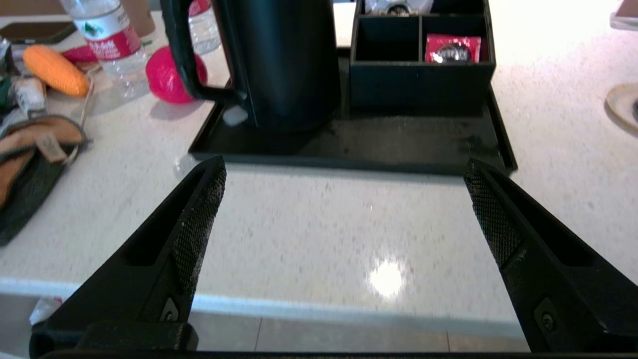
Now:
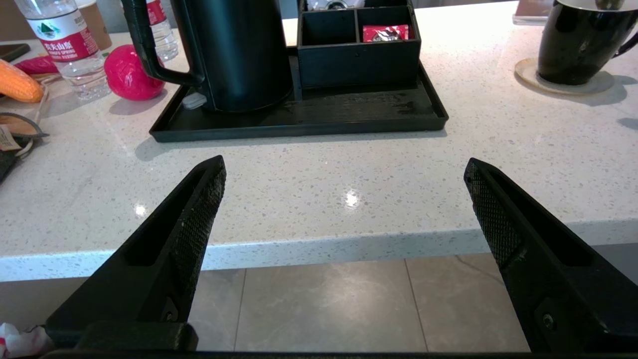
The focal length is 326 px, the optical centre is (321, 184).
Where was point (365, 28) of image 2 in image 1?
[429, 37]
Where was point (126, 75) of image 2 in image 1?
[168, 81]
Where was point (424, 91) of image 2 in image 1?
[490, 122]
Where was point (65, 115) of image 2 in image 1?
[108, 115]
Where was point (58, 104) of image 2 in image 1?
[102, 100]
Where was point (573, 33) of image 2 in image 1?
out of view
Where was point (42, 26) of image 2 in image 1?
[85, 25]
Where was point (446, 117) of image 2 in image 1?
[514, 164]
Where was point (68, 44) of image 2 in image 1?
[111, 43]
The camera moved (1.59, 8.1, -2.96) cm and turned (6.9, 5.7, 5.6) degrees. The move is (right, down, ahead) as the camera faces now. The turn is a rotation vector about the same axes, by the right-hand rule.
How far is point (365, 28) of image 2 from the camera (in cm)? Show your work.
Match in image 1: (429, 37)
Lens distortion: small
Corrected for the turn = (429, 37) rotated by (-6.9, -5.7, -5.6) degrees = (378, 77)
Shift in y = 77 - 28 = 49 px
Pixels from centre = 77 - 184 = -107 px
Depth = (focal length * move down - pixels from centre * move ahead) / shift = (326 * 8.1 - (-107) * (-2.96)) / 49 = (2640.6 - 316.72) / 49 = 2323.88 / 49 = 47.4 cm
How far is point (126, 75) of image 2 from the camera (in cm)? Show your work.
Match in image 1: (168, 81)
Lens distortion: small
Corrected for the turn = (168, 81) rotated by (-6.9, -5.7, -5.6) degrees = (124, 136)
Shift in y = 136 - 75 = 61 px
Pixels from centre = 136 - 184 = -48 px
Depth = (focal length * move down - pixels from centre * move ahead) / shift = (326 * 8.1 - (-48) * (-2.96)) / 61 = (2640.6 - 142.08) / 61 = 2498.52 / 61 = 41.0 cm
